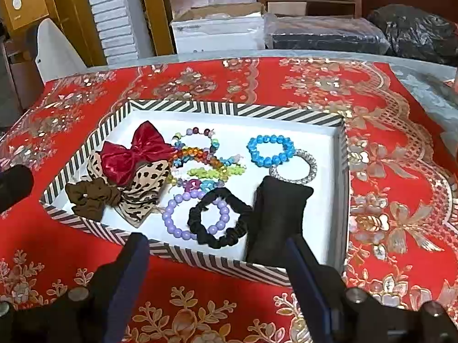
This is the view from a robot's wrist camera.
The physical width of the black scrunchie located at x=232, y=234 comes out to 6.3 centimeters.
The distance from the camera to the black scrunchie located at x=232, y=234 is 26.6 centimeters.
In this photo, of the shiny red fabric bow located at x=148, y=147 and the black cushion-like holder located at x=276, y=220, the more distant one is the shiny red fabric bow.
